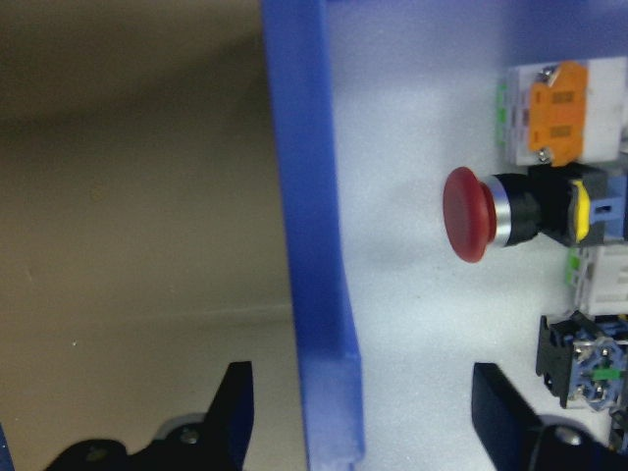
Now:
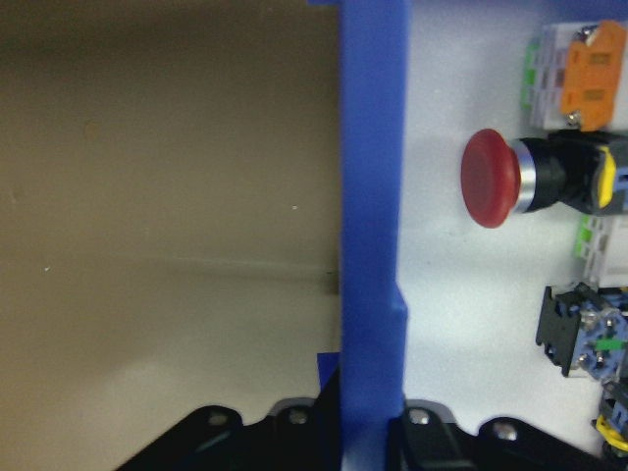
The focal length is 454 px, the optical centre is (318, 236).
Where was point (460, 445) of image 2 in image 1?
on the gripper
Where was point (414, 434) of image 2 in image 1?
on the gripper
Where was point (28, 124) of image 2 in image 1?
[35, 197]
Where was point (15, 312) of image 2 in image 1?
[49, 393]
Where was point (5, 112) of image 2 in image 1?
[9, 189]
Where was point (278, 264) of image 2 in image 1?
hidden
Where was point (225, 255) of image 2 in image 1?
[257, 301]
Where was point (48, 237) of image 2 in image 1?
[71, 311]
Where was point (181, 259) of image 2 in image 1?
[211, 312]
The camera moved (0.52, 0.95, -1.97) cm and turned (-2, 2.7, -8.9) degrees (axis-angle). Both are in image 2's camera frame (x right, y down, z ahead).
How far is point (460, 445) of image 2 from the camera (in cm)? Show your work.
In image 1: it moves with the camera, so can't triangulate
Depth by eye ≈ 10.1 cm
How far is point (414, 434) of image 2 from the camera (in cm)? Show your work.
In image 1: it moves with the camera, so can't triangulate
Depth by eye ≈ 10.6 cm
